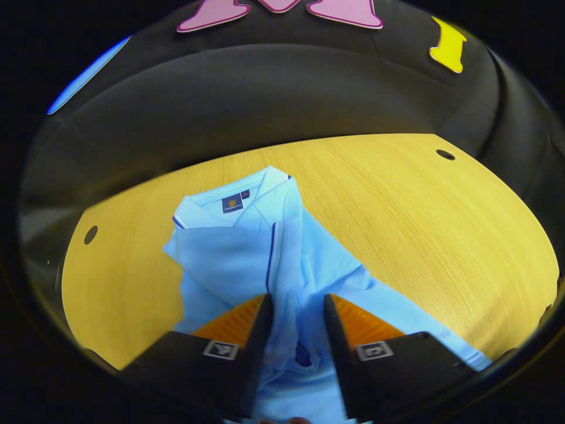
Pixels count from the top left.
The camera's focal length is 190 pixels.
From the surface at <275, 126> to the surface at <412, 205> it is 267 mm.
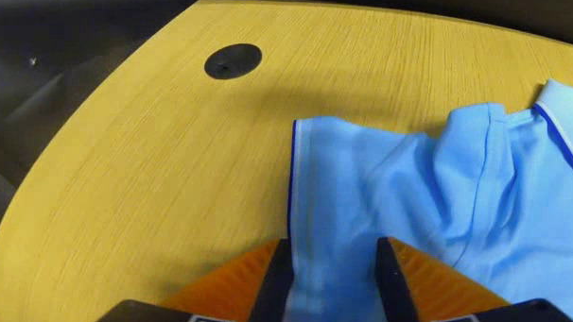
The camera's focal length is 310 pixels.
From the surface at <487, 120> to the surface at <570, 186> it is 79 mm.
